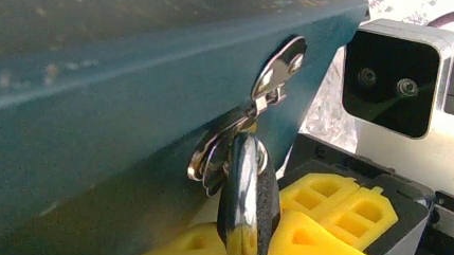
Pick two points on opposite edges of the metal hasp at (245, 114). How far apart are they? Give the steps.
True size ≈ 3.7 cm
Opposite edges: (199, 180), (301, 37)
Size in pixels = √((301 − 199)² + (180 − 37)²) = 176 px
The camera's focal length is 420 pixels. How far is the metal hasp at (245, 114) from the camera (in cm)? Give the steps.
Distance from the camera = focal length × true size ÷ size in pixels = 420 × 3.7 ÷ 176 = 8.8 cm
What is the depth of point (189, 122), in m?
0.066
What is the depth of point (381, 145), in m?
0.193
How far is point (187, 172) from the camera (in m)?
0.082
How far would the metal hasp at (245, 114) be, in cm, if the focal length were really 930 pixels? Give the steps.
Distance from the camera = focal length × true size ÷ size in pixels = 930 × 3.7 ÷ 176 = 19.6 cm
